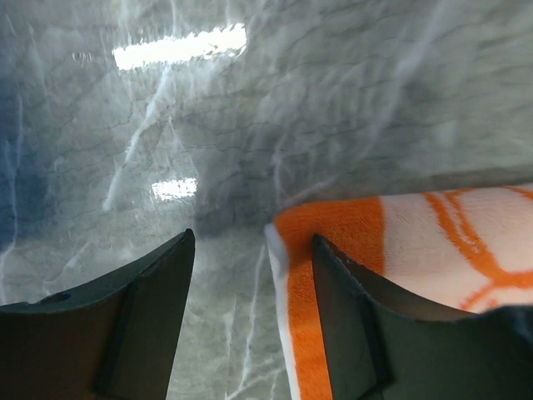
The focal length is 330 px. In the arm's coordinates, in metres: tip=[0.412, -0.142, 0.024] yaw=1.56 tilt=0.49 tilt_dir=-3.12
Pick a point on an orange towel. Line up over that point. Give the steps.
Orange towel: at (455, 247)
Spot straight below the gripper: (253, 231)
Error right in the picture: about 0.091 m
Error up in the picture: about -0.001 m
Picture right, in the arm's axes = (cos(yaw), sin(yaw)) = (cos(1.56), sin(1.56)) = (0.011, 1.000)
Picture up, in the arm's axes = (-sin(yaw), cos(yaw)) = (-1.000, 0.011)
Move = error right * picture right + error up * picture up = 0.091 * (0.011, 1.000) + (-0.001) * (-1.000, 0.011) = (0.002, 0.091) m
Goal = tip + move = (0.412, -0.142) + (0.002, 0.091) = (0.414, -0.051) m
Length of the move = sqrt(0.002^2 + 0.091^2) = 0.091 m
Lined up to begin with (within 0.02 m)? 0.091 >= 0.02, so no
